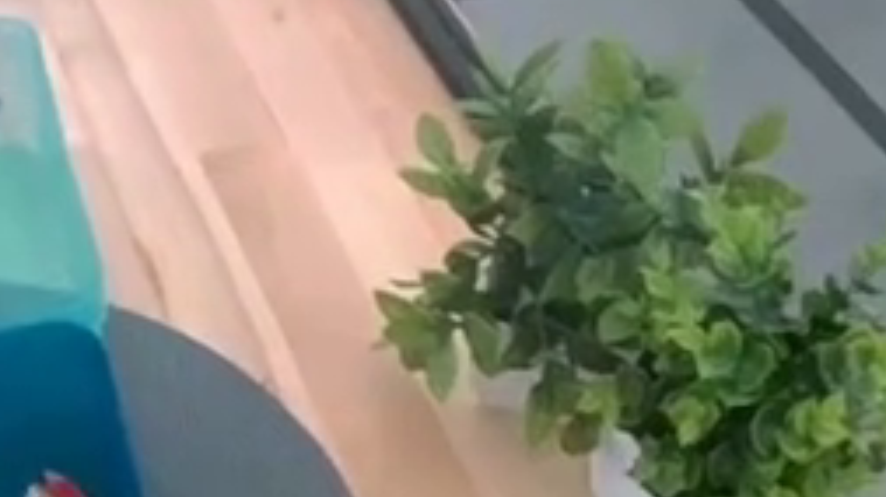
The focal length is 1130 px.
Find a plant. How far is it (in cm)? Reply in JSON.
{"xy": [621, 285], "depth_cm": 39.6}
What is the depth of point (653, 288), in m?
0.381
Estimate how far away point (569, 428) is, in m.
0.430
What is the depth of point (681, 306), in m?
0.377
